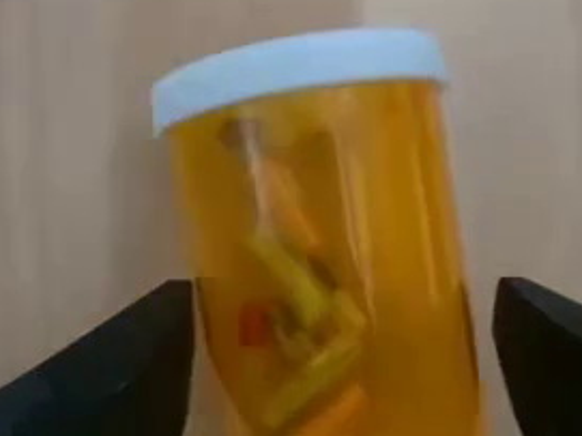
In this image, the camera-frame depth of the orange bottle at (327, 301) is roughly 0.090 m.
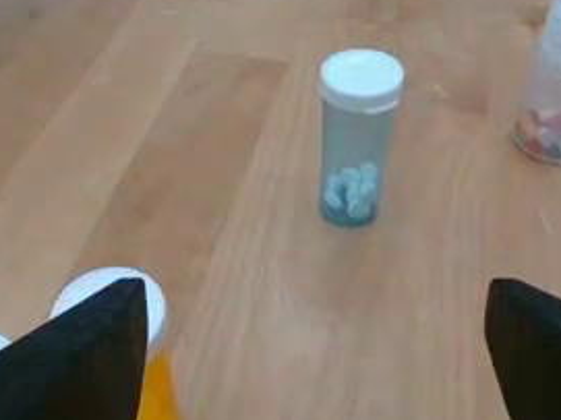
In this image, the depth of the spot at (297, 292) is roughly 0.228 m.
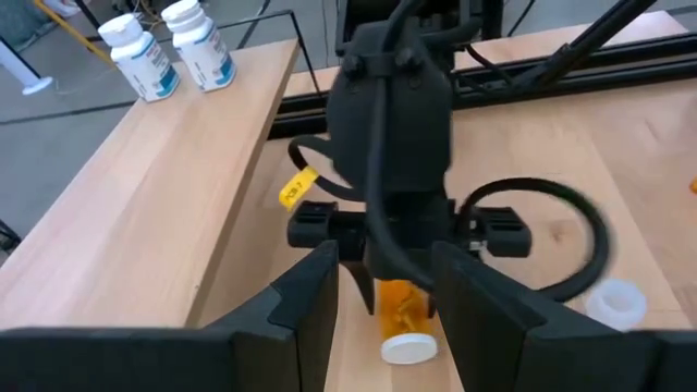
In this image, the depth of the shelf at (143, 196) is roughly 0.300 m.
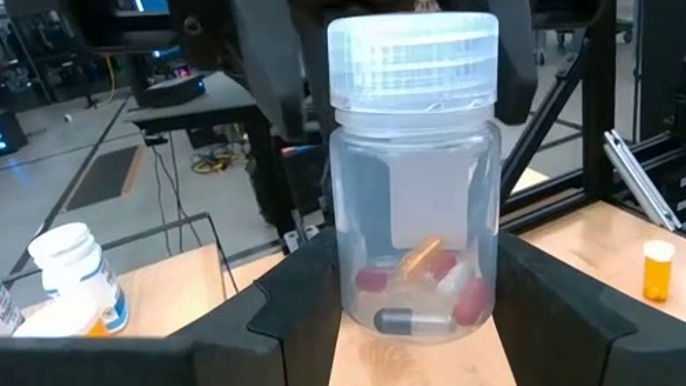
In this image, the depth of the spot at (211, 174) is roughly 3.460 m.
